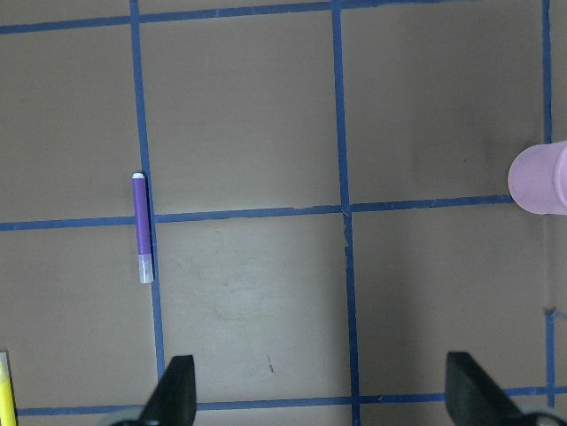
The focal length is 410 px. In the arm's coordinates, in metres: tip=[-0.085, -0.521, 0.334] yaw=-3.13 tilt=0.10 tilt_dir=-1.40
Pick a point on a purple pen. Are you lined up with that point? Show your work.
Purple pen: pixel (138, 181)
Where the gripper would land: (303, 256)
Error right in the image: about -0.196 m
Error up in the image: about 0.094 m
Image right, in the arm's axes = (cos(yaw), sin(yaw)) = (cos(-3.13), sin(-3.13)) = (-1.000, -0.012)
Image up, in the arm's axes = (-sin(yaw), cos(yaw)) = (0.012, -1.000)
Move = error right * image right + error up * image up = -0.196 * (-1.000, -0.012) + 0.094 * (0.012, -1.000) = (0.197, -0.092) m
Goal = tip + move = (-0.085, -0.521) + (0.197, -0.092) = (0.112, -0.613) m
Length of the move = sqrt(0.197^2 + (-0.092)^2) = 0.217 m
Lined up (within 0.02 m)? 0.217 >= 0.02, so no
